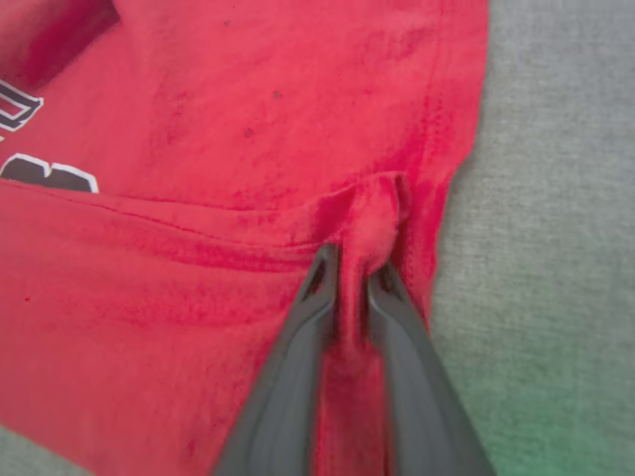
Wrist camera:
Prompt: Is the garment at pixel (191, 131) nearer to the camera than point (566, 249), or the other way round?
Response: Point (566, 249), it seems.

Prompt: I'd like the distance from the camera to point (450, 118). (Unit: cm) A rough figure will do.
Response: It's about 10 cm away.

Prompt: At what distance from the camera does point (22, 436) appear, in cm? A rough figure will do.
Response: About 12 cm.

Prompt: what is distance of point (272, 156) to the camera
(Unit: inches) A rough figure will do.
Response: Around 5 in.

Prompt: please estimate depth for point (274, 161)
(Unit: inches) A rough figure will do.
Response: Approximately 5 in.

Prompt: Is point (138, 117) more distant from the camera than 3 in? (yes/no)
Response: yes

